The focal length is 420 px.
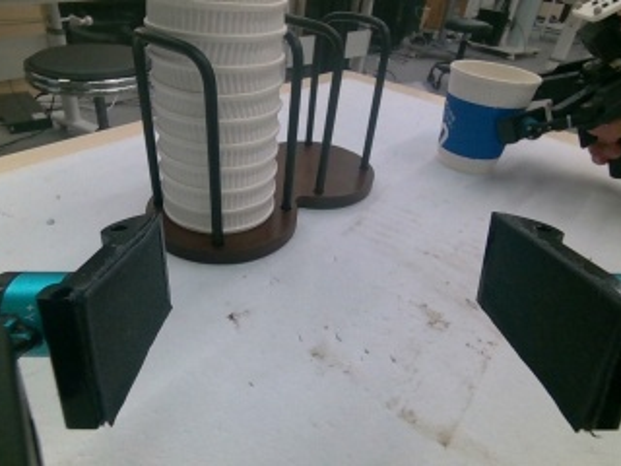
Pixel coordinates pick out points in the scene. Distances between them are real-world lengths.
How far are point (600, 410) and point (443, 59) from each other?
4464 millimetres

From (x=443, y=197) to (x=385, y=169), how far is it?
0.062 metres

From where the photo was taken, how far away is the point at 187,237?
267 mm

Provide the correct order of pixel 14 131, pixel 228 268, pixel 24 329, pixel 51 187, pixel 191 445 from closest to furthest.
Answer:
pixel 24 329 → pixel 191 445 → pixel 228 268 → pixel 51 187 → pixel 14 131

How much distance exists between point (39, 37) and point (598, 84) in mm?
1905

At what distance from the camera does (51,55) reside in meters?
1.039

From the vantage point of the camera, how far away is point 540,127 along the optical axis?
1.219 ft

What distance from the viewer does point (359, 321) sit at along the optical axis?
9.50 inches

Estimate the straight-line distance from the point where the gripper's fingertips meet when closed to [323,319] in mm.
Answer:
132

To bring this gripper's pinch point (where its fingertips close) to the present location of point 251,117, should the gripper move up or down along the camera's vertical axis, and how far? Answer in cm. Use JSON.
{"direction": "up", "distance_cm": 7.3}

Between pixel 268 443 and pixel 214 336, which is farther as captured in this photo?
pixel 214 336

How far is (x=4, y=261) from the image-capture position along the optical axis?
24.5 cm

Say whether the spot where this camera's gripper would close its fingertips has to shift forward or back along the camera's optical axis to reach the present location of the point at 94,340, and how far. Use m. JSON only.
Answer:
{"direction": "back", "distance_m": 0.049}

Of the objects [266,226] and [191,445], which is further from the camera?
[266,226]

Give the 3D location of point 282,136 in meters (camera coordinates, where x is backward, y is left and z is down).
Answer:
(-0.451, 0.031, -0.103)

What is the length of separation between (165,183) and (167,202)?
0.015 metres

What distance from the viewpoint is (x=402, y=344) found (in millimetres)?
231

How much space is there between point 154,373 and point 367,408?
10.2 cm

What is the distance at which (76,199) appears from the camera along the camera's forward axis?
31.0 centimetres

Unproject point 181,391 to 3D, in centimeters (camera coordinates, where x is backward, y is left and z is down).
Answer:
(-19.1, 6.0, 7.3)

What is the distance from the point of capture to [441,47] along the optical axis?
438.0 cm

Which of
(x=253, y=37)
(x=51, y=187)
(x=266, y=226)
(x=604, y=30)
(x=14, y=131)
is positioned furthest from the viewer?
(x=14, y=131)

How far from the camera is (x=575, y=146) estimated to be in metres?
0.530

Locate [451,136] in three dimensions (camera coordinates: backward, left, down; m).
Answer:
(-0.414, -0.135, -0.093)

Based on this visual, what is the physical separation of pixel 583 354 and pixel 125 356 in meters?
0.081

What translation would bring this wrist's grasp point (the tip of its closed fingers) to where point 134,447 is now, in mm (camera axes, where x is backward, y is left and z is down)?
(-53, 75, 80)
